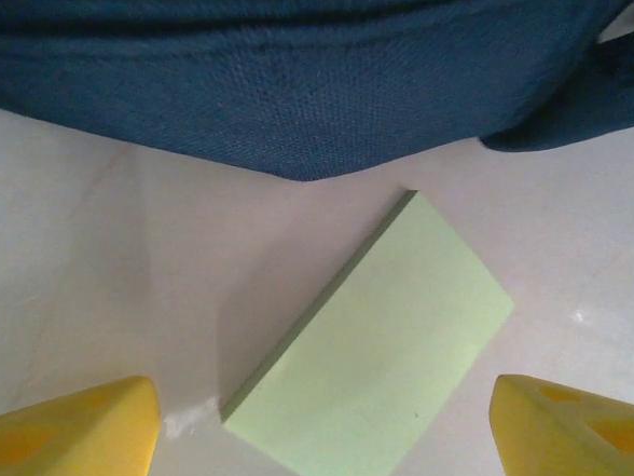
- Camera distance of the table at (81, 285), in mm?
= 89
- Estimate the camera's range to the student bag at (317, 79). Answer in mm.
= 57
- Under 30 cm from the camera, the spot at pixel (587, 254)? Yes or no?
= yes
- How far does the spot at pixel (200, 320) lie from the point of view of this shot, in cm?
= 9.9
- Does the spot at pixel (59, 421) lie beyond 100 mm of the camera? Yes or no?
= no
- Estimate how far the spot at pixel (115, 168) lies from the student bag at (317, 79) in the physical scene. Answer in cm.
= 5.3
